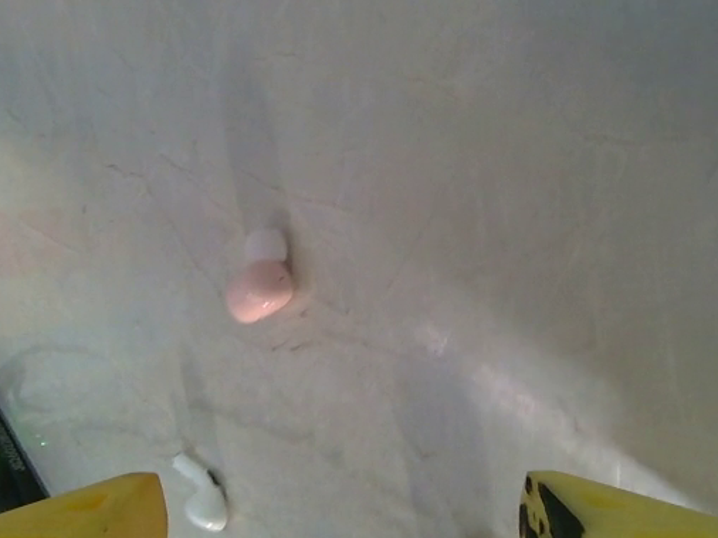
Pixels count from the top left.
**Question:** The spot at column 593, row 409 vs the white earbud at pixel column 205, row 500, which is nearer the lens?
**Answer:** The spot at column 593, row 409

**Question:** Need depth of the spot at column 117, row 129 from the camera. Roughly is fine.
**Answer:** 21 cm

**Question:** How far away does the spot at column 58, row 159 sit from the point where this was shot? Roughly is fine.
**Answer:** 25 cm

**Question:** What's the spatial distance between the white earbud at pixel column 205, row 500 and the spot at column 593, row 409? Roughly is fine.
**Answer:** 14 cm

